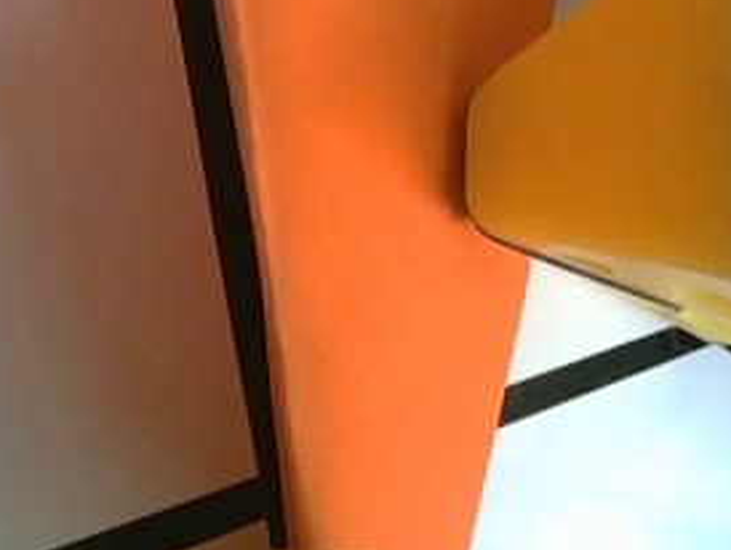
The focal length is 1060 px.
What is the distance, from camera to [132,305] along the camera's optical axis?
90mm

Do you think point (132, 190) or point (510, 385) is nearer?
point (132, 190)

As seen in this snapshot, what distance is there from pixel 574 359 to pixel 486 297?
0.052 feet

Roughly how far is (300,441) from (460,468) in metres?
0.021

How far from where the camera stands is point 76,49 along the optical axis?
8.7 centimetres

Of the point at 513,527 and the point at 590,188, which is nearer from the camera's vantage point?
the point at 590,188

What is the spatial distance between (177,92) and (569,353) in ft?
0.180

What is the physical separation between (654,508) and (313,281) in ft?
0.185

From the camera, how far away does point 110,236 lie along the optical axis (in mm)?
89

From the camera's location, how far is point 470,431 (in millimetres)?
112

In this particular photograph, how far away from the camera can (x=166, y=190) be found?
0.092m

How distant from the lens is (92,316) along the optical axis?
8.8 centimetres

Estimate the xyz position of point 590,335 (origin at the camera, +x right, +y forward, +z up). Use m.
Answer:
(0.026, 0.124, -0.007)

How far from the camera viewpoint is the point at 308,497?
3.84 inches

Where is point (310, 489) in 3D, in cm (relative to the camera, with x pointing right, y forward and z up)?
(-0.5, 9.8, -2.0)

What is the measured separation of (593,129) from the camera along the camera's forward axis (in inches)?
3.64

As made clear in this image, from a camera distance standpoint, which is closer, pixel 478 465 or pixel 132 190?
pixel 132 190

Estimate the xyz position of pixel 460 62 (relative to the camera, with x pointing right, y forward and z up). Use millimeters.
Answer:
(10, 111, 22)

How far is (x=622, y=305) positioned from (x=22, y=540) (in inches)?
2.91

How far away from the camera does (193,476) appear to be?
9.4 centimetres
